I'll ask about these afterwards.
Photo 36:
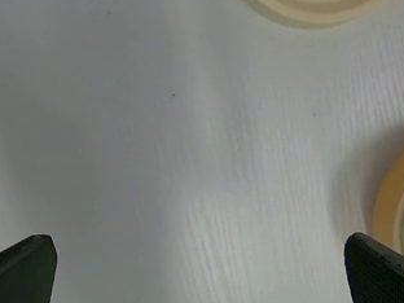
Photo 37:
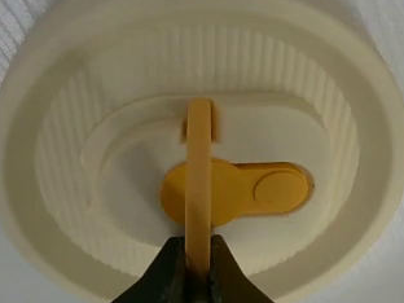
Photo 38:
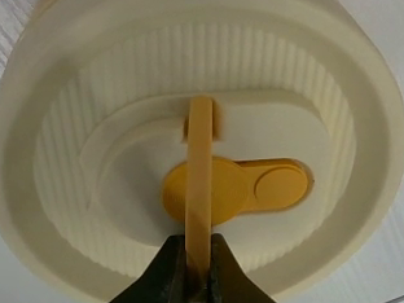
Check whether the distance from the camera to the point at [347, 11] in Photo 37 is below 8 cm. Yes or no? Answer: No.
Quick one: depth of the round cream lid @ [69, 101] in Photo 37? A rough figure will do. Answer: About 13 cm.
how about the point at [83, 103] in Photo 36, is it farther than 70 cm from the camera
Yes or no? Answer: No.
